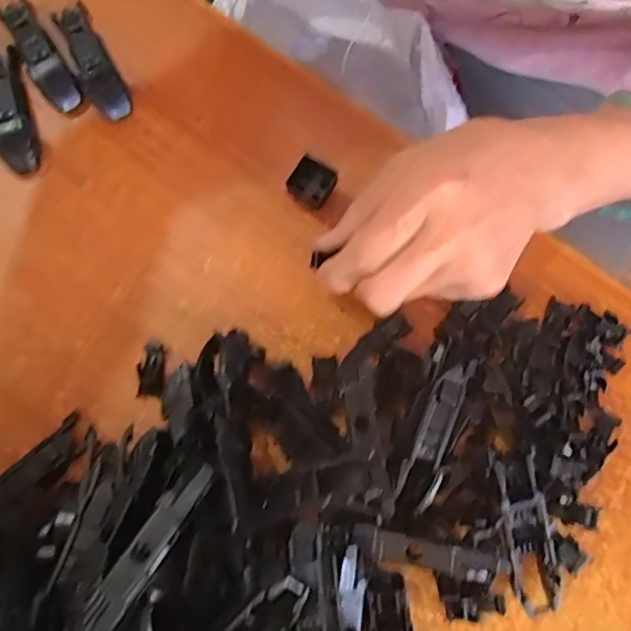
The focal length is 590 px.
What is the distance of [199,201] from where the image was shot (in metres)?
0.294

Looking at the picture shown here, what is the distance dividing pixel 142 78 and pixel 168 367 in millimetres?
157

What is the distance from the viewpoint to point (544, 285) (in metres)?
0.287

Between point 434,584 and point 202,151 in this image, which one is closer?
point 434,584

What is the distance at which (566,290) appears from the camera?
288 mm

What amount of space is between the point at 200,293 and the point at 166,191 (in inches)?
2.23

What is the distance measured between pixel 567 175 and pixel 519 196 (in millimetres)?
33

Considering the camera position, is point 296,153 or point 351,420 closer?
point 351,420

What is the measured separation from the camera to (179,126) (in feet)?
1.002

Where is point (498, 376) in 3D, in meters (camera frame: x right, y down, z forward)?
(0.082, 0.027, 0.264)

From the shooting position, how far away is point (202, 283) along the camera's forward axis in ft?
0.953

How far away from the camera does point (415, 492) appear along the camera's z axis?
244 mm

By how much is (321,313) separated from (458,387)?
0.077 meters

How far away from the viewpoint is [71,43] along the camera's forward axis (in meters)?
0.305

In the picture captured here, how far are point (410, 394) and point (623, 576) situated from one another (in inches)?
4.78

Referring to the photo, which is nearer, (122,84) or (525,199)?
(525,199)

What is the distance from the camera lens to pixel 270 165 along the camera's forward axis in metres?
0.293

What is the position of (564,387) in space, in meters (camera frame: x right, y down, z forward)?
(0.113, 0.032, 0.267)

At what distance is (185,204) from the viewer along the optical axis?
0.294 metres

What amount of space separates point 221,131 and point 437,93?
5.81 inches

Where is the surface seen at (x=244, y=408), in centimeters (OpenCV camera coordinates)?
(-3.2, 4.2, 26.4)
